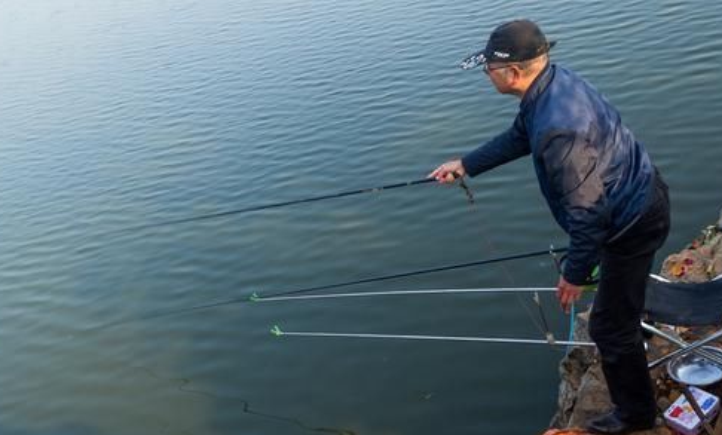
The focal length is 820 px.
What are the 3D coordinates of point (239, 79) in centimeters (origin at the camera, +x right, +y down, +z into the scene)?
(-254, -290, 1748)

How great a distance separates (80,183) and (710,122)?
10.1 metres

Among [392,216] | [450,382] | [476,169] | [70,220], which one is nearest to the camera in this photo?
[476,169]

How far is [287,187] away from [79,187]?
13.9ft

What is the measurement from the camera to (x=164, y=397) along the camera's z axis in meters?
8.30

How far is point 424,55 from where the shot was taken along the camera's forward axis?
52.7 ft

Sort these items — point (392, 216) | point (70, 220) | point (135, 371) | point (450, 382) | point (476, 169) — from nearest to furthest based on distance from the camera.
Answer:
1. point (476, 169)
2. point (450, 382)
3. point (135, 371)
4. point (392, 216)
5. point (70, 220)

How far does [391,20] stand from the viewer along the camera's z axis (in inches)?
742

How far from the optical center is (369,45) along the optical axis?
17643mm

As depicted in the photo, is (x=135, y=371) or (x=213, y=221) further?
(x=213, y=221)

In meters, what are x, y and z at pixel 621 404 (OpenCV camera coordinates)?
(1.60, 1.15, 4.98)

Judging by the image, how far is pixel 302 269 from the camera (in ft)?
32.4

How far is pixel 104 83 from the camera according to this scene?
19.4 metres

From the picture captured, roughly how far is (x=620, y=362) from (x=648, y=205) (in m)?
0.97

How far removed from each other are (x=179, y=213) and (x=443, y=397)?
20.3 feet

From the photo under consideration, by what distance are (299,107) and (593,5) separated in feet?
20.7

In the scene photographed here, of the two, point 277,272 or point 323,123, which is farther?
point 323,123

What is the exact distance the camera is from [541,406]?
22.6ft

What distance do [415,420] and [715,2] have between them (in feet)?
37.5

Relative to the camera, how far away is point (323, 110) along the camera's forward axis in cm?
1480

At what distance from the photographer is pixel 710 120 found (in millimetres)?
10780

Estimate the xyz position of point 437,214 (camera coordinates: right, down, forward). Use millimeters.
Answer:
(969, -37, 10403)

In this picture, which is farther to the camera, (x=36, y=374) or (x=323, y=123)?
(x=323, y=123)
